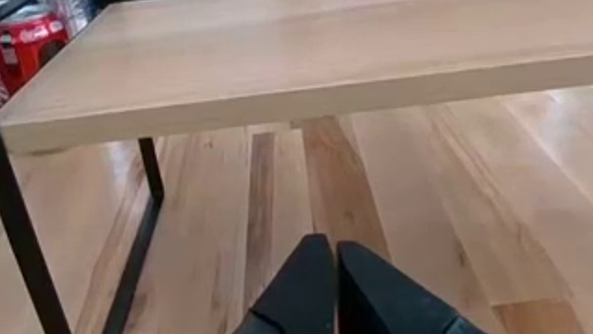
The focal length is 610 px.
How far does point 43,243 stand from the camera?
1.392 feet

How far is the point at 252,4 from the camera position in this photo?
33.6 centimetres

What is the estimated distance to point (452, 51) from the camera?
0.234 metres

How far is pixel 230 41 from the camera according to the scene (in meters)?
0.279

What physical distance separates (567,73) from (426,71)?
5.1cm

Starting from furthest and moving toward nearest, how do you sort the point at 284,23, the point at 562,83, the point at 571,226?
the point at 571,226
the point at 284,23
the point at 562,83

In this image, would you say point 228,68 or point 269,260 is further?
point 269,260

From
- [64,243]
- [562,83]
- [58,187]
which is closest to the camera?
[562,83]

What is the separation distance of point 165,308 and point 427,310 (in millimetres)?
298

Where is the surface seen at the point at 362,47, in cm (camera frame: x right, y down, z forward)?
(2.7, -4.9, 24.9)

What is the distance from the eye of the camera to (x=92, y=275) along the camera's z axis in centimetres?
38.9

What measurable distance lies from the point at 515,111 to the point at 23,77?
16.63 inches

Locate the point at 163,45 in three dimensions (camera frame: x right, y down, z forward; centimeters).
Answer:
(-6.4, -5.8, 28.6)

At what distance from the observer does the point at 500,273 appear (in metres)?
0.341

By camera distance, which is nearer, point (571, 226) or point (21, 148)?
point (21, 148)

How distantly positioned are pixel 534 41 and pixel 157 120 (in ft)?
0.477

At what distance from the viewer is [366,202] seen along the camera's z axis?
16.72 inches

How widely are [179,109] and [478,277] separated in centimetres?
20.8

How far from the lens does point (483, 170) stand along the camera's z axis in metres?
0.441

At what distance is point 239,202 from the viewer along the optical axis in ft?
1.463

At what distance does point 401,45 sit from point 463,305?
15.3cm

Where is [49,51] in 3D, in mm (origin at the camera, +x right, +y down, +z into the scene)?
(-213, -100, 514)

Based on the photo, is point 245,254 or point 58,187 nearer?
point 245,254
